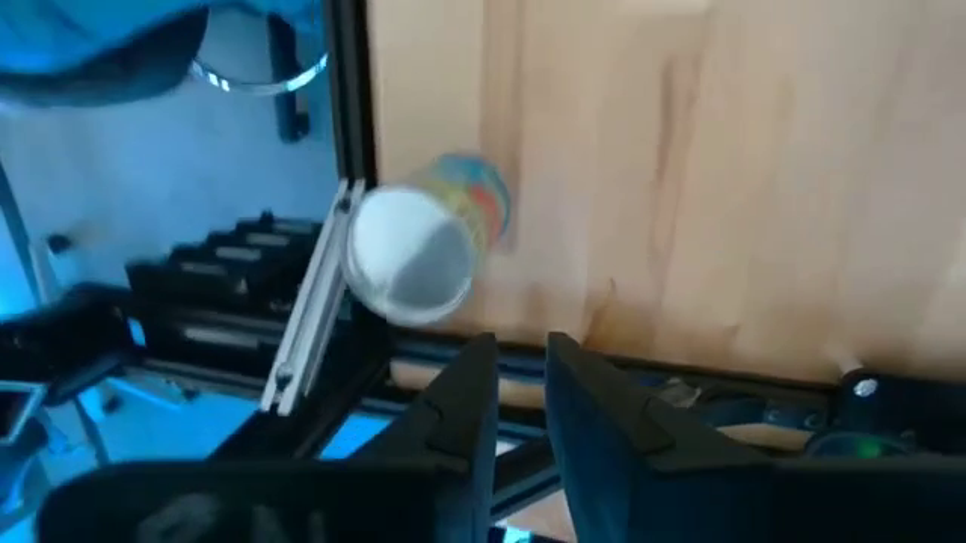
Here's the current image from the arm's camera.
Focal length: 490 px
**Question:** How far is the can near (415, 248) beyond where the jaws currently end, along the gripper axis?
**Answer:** Measured along the approach axis, the fingertips are short of the can near (415, 248) by 11.9 centimeters.

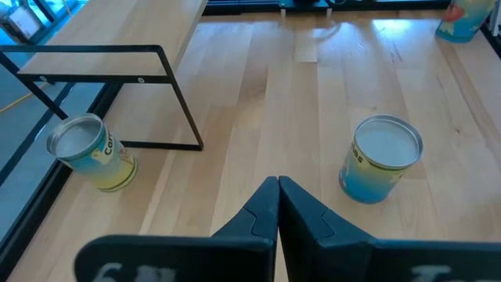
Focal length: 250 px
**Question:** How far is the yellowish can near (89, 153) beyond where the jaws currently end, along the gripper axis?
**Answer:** Measured along the approach axis, the fingertips are short of the yellowish can near (89, 153) by 18.2 centimeters.

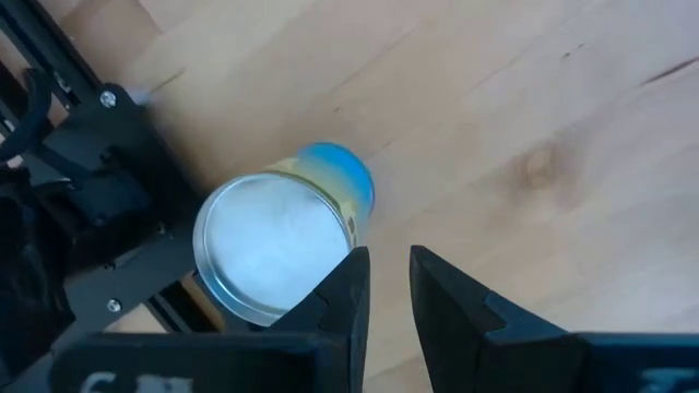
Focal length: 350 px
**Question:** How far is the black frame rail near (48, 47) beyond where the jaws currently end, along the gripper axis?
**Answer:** Measured along the approach axis, the fingertips are short of the black frame rail near (48, 47) by 14.9 centimeters.

